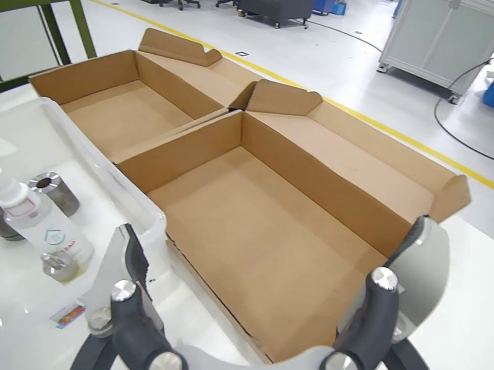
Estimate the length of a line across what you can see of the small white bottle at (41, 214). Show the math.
Physical size ~ 4.0 cm
Opposite edges: (22, 235), (53, 202)
Apparent size = sqrt((53 - 22)**2 + (235 - 202)**2) = 45 px
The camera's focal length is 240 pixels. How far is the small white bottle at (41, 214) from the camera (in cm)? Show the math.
Depth = focal length * physical size / apparent size = 240 * 4.0 / 45 = 21.3 cm
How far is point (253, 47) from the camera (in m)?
2.51
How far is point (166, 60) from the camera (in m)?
0.52
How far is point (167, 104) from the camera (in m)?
0.50
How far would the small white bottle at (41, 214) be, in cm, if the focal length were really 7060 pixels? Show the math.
Depth = focal length * physical size / apparent size = 7060 * 4.0 / 45 = 627.6 cm
